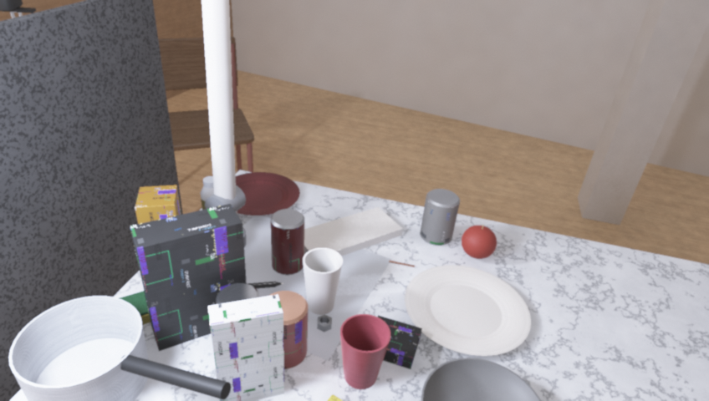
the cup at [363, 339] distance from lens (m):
0.804
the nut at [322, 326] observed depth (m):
0.873
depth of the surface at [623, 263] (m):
1.108
